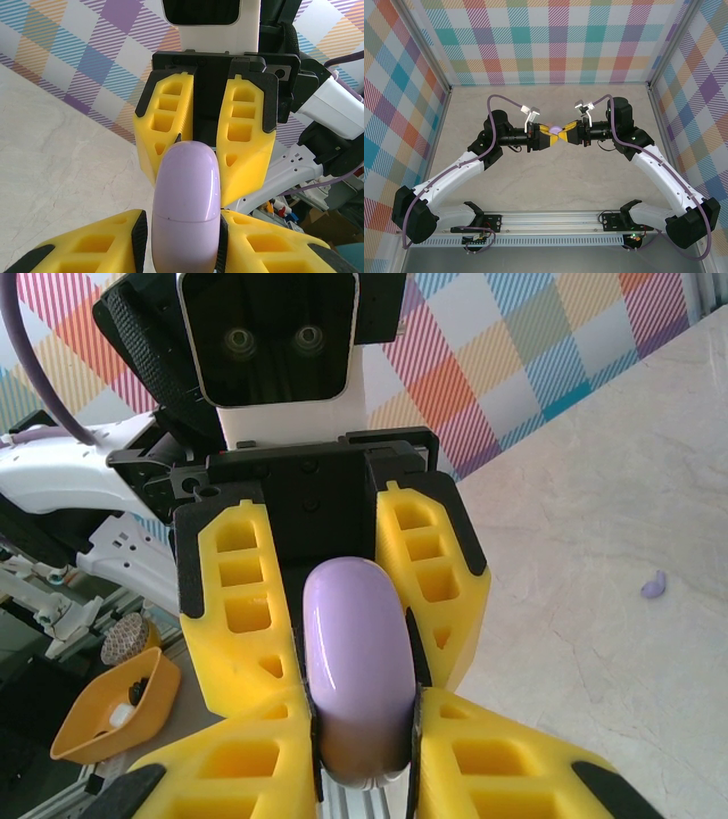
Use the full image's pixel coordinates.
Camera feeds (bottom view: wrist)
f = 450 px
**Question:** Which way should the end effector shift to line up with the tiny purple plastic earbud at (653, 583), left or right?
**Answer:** I'm going with right.

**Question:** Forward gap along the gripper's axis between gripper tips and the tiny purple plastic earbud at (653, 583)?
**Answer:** Close to 29.9 cm.

